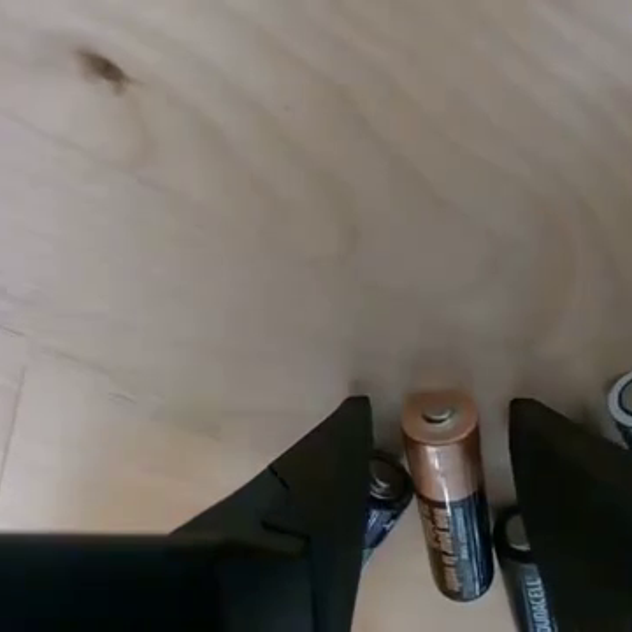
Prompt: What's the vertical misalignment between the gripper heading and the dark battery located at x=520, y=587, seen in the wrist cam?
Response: Down by 37 mm.

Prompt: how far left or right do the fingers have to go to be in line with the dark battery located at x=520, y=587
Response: Right by 15 mm.

